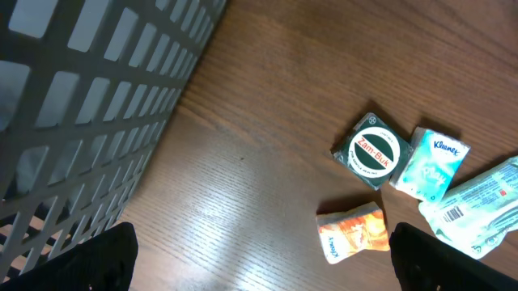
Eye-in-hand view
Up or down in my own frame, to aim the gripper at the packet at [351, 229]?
down
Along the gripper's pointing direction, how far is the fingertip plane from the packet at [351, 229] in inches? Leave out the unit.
5.8
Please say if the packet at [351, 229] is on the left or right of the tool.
right
